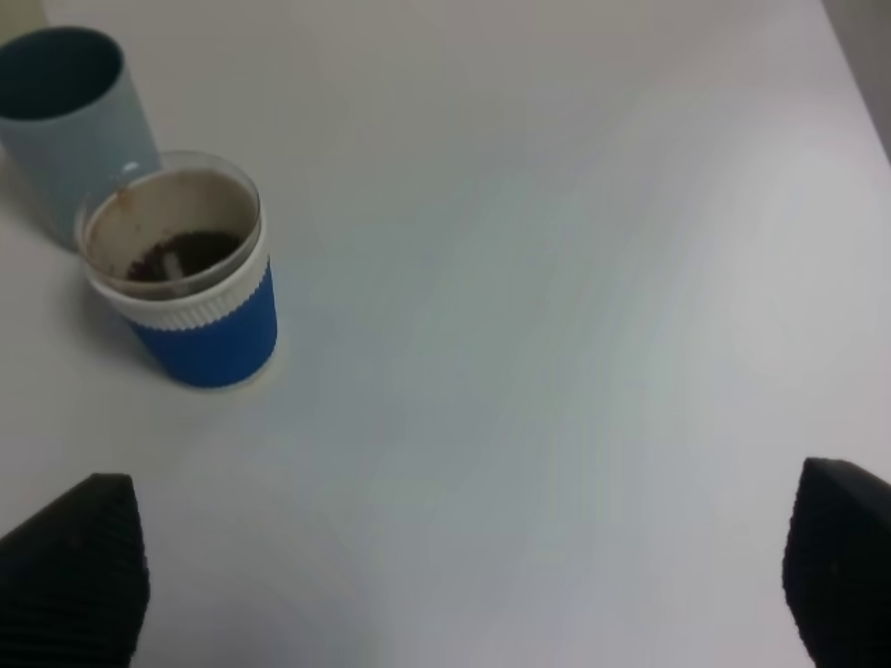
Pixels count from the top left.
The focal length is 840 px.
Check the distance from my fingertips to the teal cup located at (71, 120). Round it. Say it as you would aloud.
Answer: Thirty-four centimetres.
